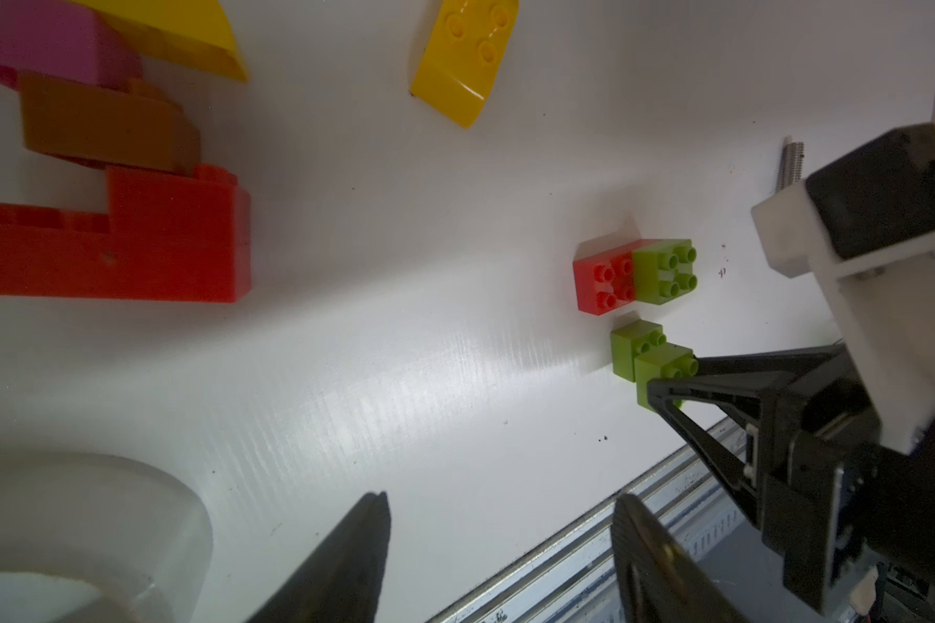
Which lateral direction increases the gripper's distance from the threaded grey metal bolt? left
Are the robot's fingers to the left of the curved yellow brick at pixel x=463, y=60? True or false? false
Imagine sliding the brown brick at pixel x=97, y=125 to where the curved yellow brick at pixel x=463, y=60 is: how far left/right, up/down and forward/back does it go, by the camera's axes? Report lengths in meters. Round it. 0.10 meters right, 0.05 meters up, 0.05 meters forward
With respect to the camera, is the curved yellow brick at pixel x=463, y=60 moved farther or closer when it's brought to the threaded grey metal bolt? farther
i need to know: does the stepped red block at pixel x=153, y=254 go farther from the camera or closer to the camera when it's moved to the threaded grey metal bolt? farther
